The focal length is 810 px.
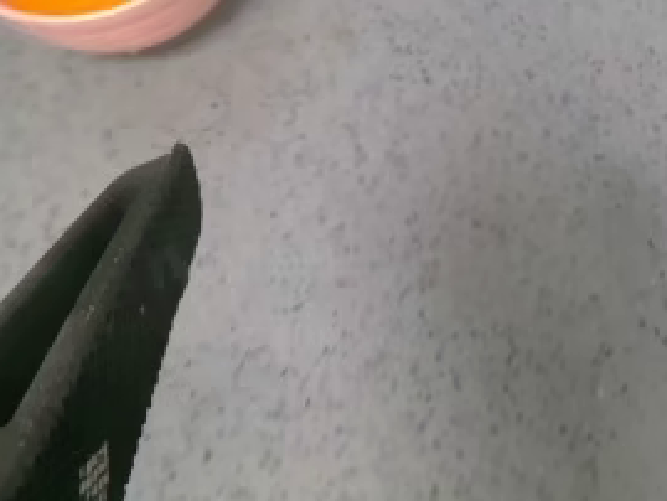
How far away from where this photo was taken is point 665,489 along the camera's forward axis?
1.058ft

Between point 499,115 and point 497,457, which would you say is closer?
point 497,457

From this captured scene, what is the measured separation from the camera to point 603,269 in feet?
1.17

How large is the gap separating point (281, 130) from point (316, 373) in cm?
12.2

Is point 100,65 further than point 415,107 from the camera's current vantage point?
Yes

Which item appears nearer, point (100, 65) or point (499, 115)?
point (499, 115)

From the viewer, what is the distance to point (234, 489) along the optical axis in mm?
351

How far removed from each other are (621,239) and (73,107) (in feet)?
0.92

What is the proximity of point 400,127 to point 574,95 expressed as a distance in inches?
3.43

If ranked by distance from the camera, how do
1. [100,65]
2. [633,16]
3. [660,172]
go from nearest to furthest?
[660,172]
[633,16]
[100,65]

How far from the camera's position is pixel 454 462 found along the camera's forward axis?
1.115 ft

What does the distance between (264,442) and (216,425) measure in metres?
0.02

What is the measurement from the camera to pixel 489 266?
0.36 metres

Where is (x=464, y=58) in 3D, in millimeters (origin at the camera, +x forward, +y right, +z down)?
(401, 67, -97)

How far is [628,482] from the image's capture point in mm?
326

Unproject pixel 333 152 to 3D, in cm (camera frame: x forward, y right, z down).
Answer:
(39.5, 0.1, -4.8)

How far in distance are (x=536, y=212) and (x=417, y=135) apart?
69mm

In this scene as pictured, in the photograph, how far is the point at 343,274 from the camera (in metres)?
0.37

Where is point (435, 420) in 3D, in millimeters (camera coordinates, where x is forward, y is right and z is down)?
(347, 45, 73)

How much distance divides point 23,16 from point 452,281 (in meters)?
0.22

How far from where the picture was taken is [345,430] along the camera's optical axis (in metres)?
0.35

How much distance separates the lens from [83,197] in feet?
1.34

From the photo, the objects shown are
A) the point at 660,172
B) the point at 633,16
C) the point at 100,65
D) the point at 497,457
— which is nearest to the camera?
the point at 497,457
